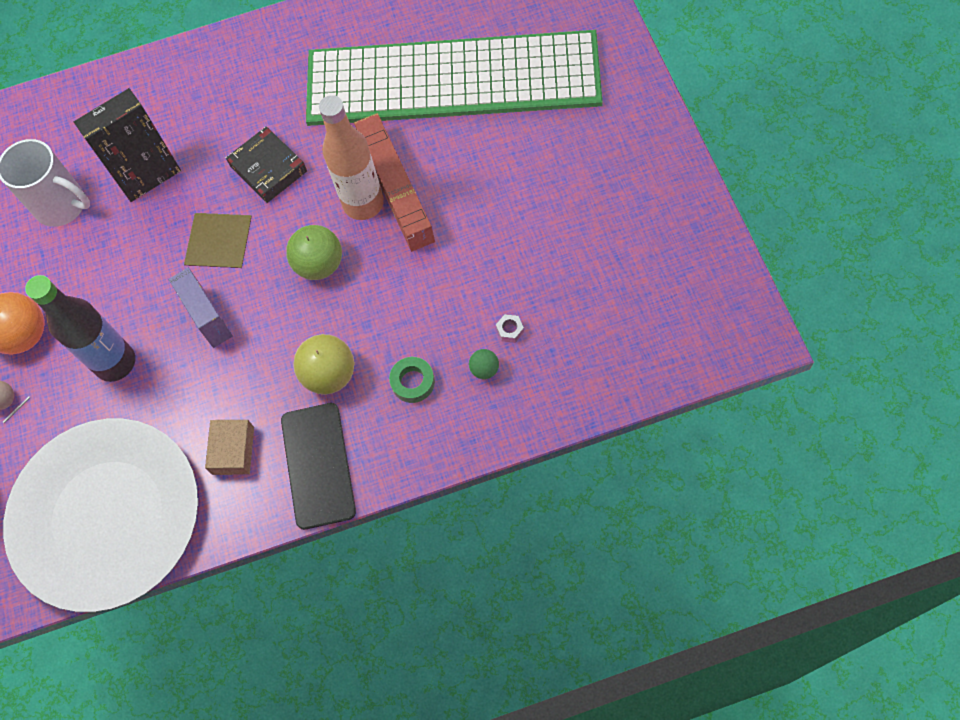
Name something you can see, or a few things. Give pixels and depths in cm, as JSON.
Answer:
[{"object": "box", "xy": [266, 164], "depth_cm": 154.6}, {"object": "bottle", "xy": [349, 162], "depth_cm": 139.8}]

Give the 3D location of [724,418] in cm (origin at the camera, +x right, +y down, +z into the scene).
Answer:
(53.6, 12.8, 237.2)

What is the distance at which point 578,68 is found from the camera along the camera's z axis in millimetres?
1582

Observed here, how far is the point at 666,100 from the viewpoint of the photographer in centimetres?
157.0

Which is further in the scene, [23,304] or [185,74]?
[185,74]

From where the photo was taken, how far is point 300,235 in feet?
4.758

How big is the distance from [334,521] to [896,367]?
151.9cm

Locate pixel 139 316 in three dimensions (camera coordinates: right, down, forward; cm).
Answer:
(-47.1, -6.0, 149.8)

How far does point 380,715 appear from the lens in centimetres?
218.7

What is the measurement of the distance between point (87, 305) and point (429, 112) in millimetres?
558

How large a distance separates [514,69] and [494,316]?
39.4 cm

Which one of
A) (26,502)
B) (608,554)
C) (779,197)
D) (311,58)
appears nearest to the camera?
(26,502)

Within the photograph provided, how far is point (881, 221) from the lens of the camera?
99.43 inches

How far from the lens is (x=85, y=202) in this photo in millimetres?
1513

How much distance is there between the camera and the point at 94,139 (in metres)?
1.428

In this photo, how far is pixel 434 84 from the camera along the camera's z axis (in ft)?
5.215

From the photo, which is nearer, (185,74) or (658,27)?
(185,74)

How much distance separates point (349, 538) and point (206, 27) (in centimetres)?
112.0
